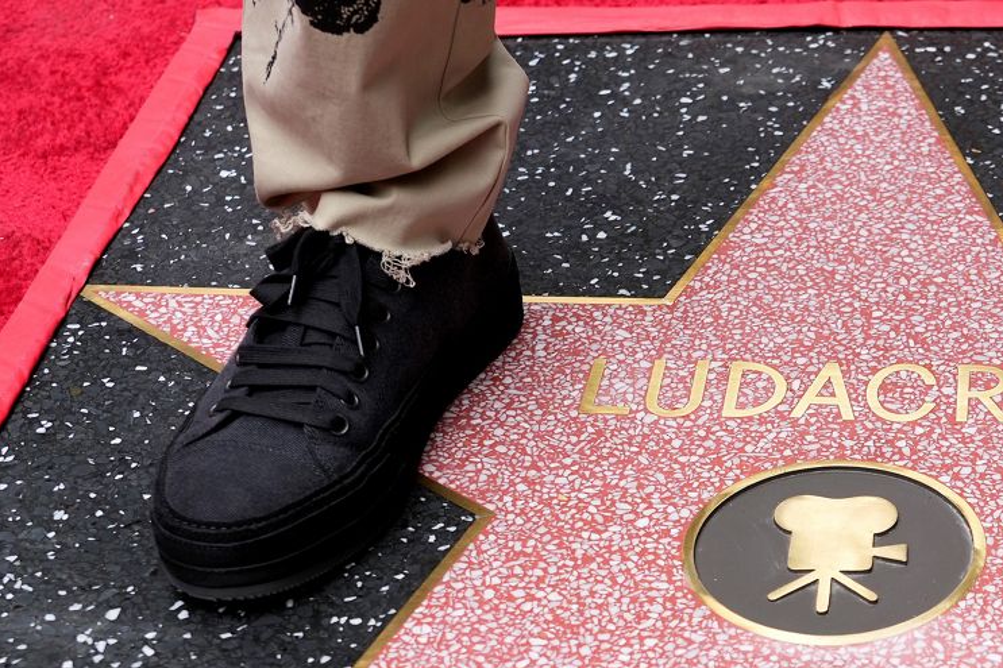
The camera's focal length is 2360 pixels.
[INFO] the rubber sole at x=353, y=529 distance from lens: 1.4 m
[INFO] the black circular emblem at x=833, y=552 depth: 1.4 m
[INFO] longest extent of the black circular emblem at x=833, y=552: 0.2 m
